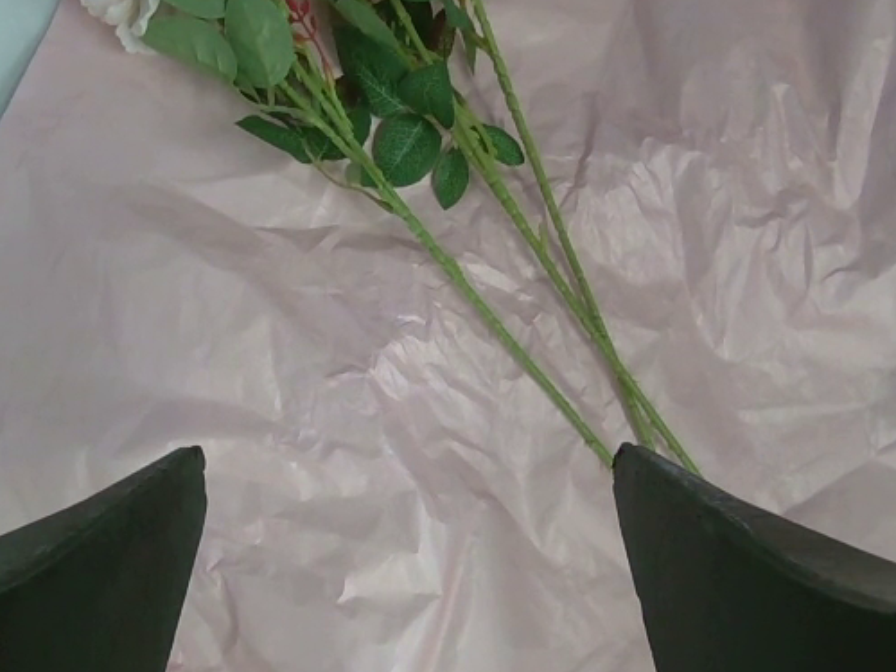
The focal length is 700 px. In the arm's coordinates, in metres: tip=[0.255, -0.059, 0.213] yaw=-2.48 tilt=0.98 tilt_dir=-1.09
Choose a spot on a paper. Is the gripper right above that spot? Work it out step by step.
Paper: at (756, 110)
Going straight down, the gripper lands at: (310, 445)
Gap right in the image ≈ 0.259 m
Gap up in the image ≈ 0.193 m
Image right, in the arm's axes = (cos(yaw), sin(yaw)) = (cos(-2.48), sin(-2.48)) = (-0.789, -0.614)
Image up, in the arm's axes = (-sin(yaw), cos(yaw)) = (0.614, -0.789)
Move = gap right × image right + gap up × image up = 0.259 × (-0.789, -0.614) + 0.193 × (0.614, -0.789) = (-0.086, -0.311) m
Target = tip + move = (0.255, -0.059) + (-0.086, -0.311) = (0.169, -0.370) m
Distance to move = √((-0.086)² + (-0.311)²) = 0.323 m
Lined up (within 0.02 m)? 0.323 ≥ 0.02, so no
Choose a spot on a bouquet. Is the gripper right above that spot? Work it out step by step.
Bouquet: at (336, 38)
Going straight down, the gripper lands at: (310, 445)
Gap right in the image ≈ 0.010 m
Gap up in the image ≈ 0.202 m
Image right, in the arm's axes = (cos(yaw), sin(yaw)) = (cos(-2.48), sin(-2.48)) = (-0.789, -0.614)
Image up, in the arm's axes = (-sin(yaw), cos(yaw)) = (0.614, -0.789)
Move = gap right × image right + gap up × image up = 0.010 × (-0.789, -0.614) + 0.202 × (0.614, -0.789) = (0.116, -0.166) m
Target = tip + move = (0.255, -0.059) + (0.116, -0.166) = (0.371, -0.225) m
Distance to move = √(0.116² + (-0.166)²) = 0.203 m
Lined up (within 0.02 m)? 0.203 ≥ 0.02, so no
